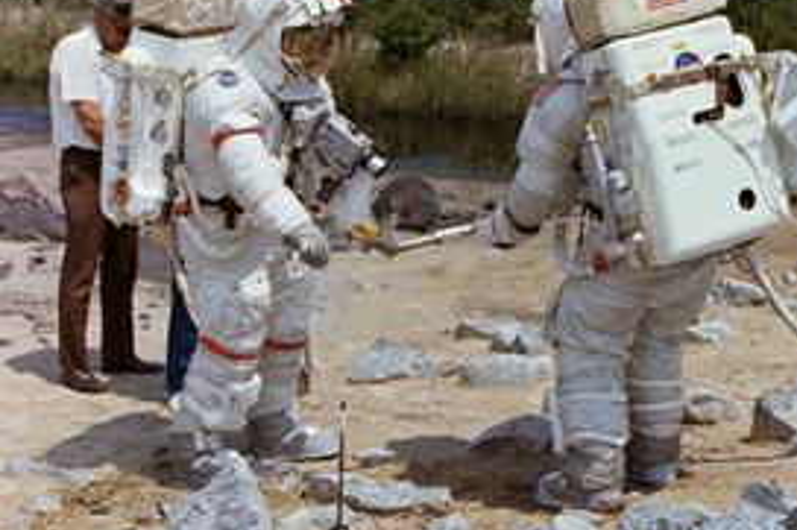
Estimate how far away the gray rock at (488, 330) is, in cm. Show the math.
Edge pixels: (454, 327), (518, 330)
Actual span: about 33.5 cm
Span in pixels = sqrt((518 - 454)^2 + (330 - 327)^2) = 64 px
Focal length: about 1680 px
Distance from the camera = focal length * actual span / span in pixels = 1680 * 33.5 / 64 = 879.4 cm
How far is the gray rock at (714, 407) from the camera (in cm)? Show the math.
Edge pixels: (683, 411), (738, 411)
Actual span: about 23.5 cm
Span in pixels = 738 - 683 = 55 px
Distance from the camera = focal length * actual span / span in pixels = 1680 * 23.5 / 55 = 717.8 cm
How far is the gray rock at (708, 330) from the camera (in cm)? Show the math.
Edge pixels: (687, 331), (735, 335)
Actual span: about 25.1 cm
Span in pixels = sqrt((735 - 687)^2 + (335 - 331)^2) = 48 px
Distance from the camera = focal length * actual span / span in pixels = 1680 * 25.1 / 48 = 878.5 cm
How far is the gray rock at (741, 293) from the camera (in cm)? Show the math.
Edge pixels: (711, 292), (764, 297)
Actual span: about 30.6 cm
Span in pixels = sqrt((764 - 711)^2 + (297 - 292)^2) = 53 px
Distance from the camera = focal length * actual span / span in pixels = 1680 * 30.6 / 53 = 970.0 cm
